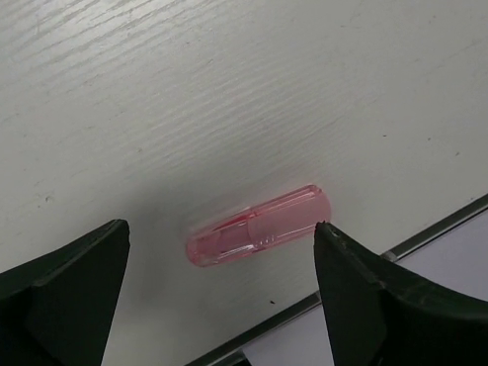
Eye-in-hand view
**Please report the distance between the fingertips and the pink capsule. Report lengths in centimeters. Format: JSON**
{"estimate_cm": 7.3}

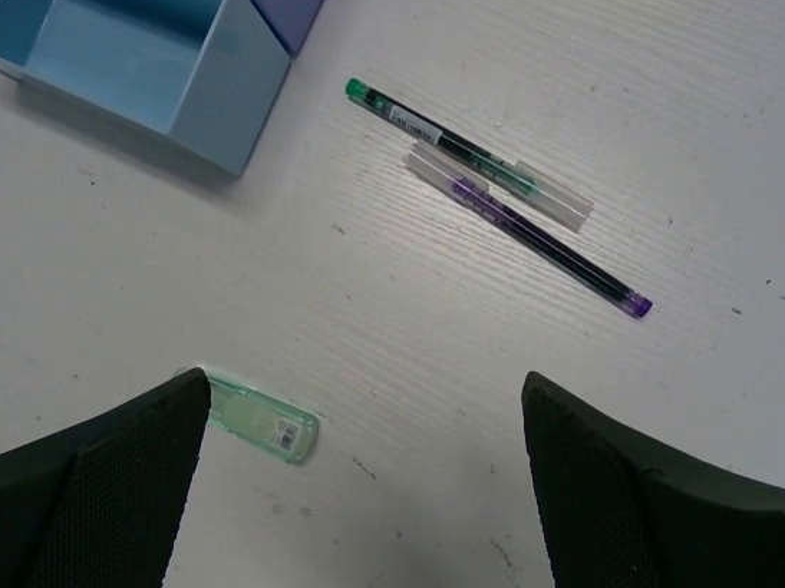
**Please report the distance between the fingertips and the light blue tray @ x=168, y=48. Report lengths in centimeters. Format: JSON**
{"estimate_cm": 26.9}

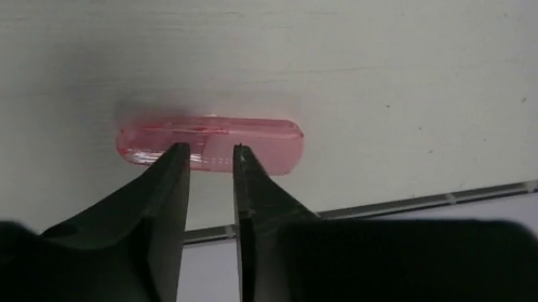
**Please report the distance between the fingertips and the pink capsule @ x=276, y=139. Report lengths in centimeters. Format: JSON**
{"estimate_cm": 5.5}

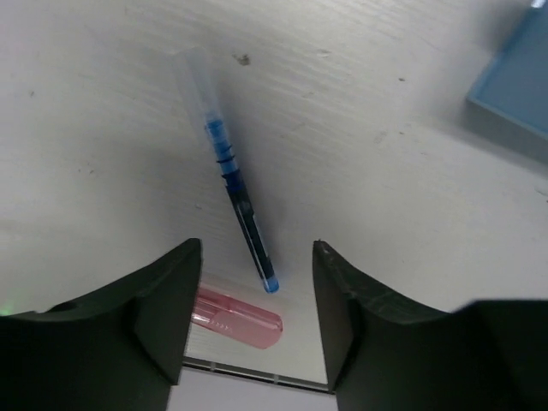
**Please report the distance between the fingertips and the blue pen. Report lengths in centimeters. Format: JSON**
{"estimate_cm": 7.9}

